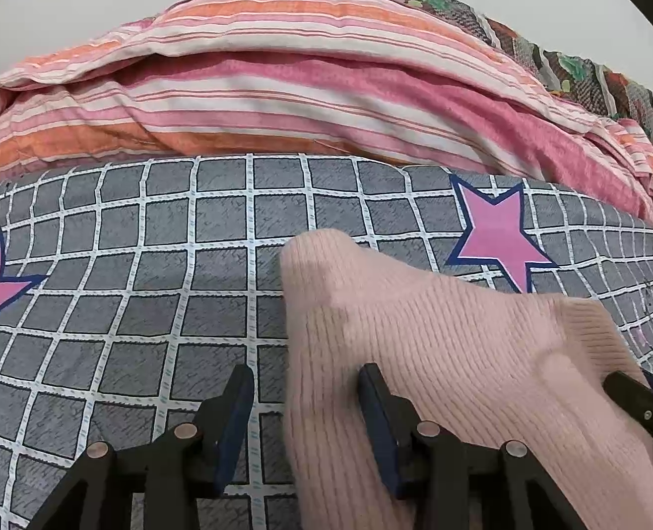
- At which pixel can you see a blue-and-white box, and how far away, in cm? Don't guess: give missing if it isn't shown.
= missing
- Does this frame include the pale pink ribbed knit garment?
= yes
- Depth reading at the grey checked bedcover seen at (137, 299) in cm? Don't guess: give missing if it isn't shown.
= 16.5
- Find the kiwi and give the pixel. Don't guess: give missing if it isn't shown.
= missing
- Point to a striped pink quilt. Don't guess: give missing if it isn't shown.
= (310, 89)
